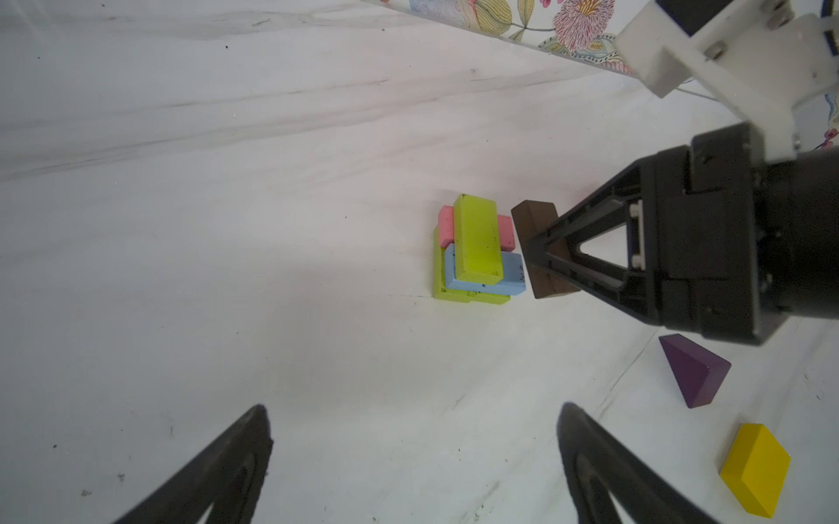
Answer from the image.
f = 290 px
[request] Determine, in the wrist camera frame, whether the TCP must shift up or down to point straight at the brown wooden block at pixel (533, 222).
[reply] The answer is up.
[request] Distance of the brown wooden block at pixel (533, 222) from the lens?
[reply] Depth: 0.193 m.
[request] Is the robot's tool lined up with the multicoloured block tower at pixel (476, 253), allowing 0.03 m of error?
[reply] Nope
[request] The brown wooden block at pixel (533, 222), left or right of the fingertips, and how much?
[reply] I'd say 0.080 m right.
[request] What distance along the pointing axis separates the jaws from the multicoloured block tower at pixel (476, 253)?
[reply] About 0.121 m.
